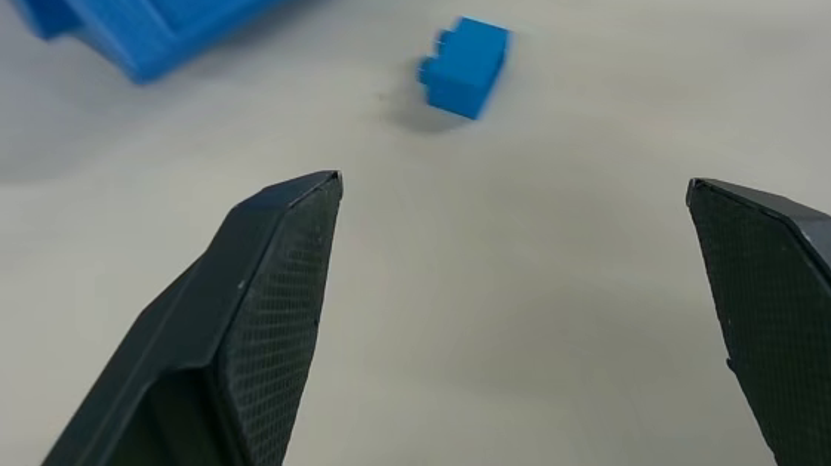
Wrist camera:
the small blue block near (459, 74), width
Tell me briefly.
Something like 0.9 in.

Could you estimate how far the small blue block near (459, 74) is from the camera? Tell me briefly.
Roughly 7.2 in from the viewpoint.

